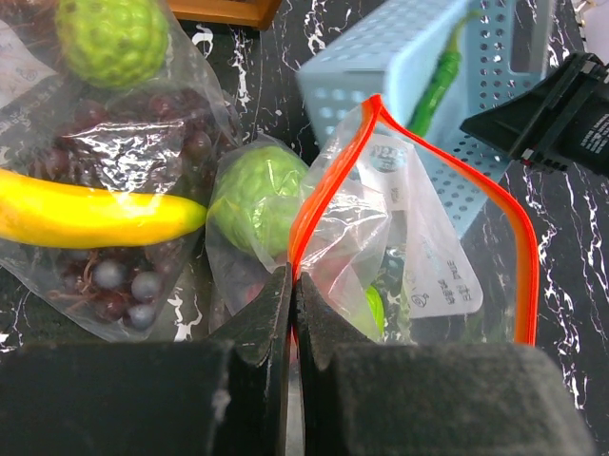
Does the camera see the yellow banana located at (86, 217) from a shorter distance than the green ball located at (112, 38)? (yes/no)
Yes.
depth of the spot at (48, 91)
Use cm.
Approx. 25.3 centimeters.
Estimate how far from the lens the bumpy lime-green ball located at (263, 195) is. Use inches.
Approx. 8.9 inches.
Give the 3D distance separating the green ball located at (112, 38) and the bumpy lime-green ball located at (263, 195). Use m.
Approx. 0.156 meters.
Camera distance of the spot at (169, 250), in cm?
Approx. 25.9 centimeters.
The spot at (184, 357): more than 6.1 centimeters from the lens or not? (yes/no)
No.
